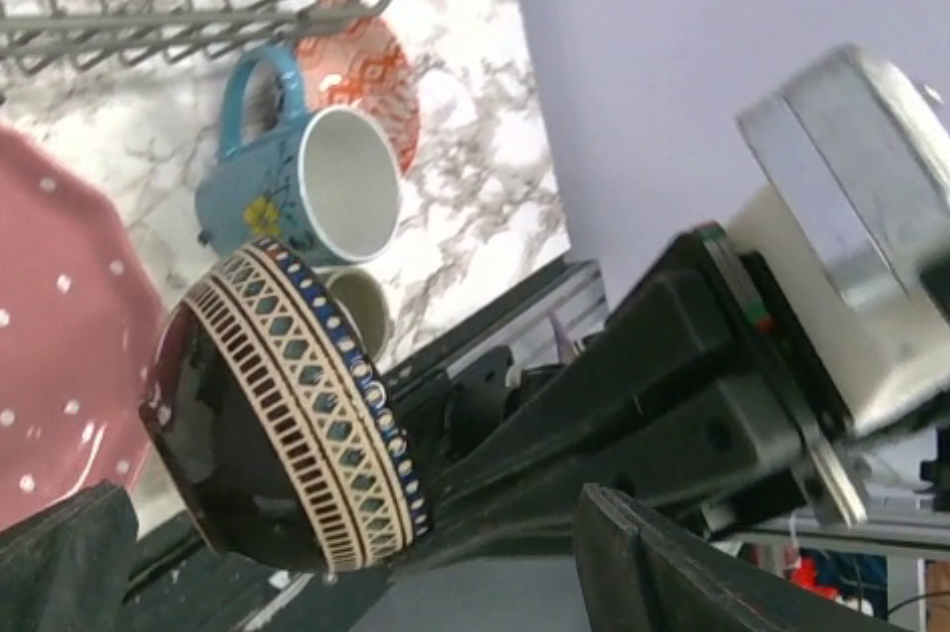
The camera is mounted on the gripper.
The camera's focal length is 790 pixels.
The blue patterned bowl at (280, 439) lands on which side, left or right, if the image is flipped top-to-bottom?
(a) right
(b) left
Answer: (b) left
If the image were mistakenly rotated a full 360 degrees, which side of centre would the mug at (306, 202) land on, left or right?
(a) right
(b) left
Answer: (b) left
